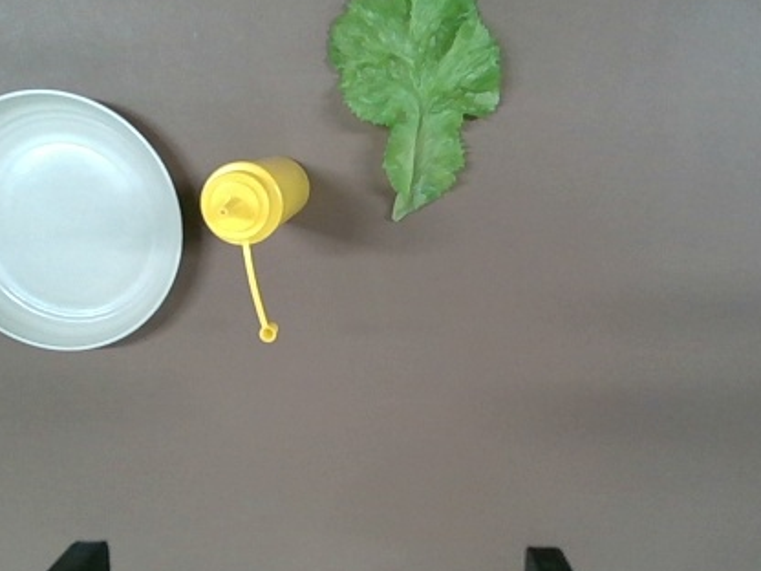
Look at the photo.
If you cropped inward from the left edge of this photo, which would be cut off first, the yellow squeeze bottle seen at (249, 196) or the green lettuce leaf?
The yellow squeeze bottle.
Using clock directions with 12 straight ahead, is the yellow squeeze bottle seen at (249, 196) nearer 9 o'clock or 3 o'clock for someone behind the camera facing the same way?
9 o'clock.
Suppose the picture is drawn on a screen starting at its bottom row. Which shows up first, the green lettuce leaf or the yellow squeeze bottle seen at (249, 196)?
The yellow squeeze bottle.
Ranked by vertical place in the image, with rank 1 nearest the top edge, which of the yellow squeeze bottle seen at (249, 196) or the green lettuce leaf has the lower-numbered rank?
The green lettuce leaf.
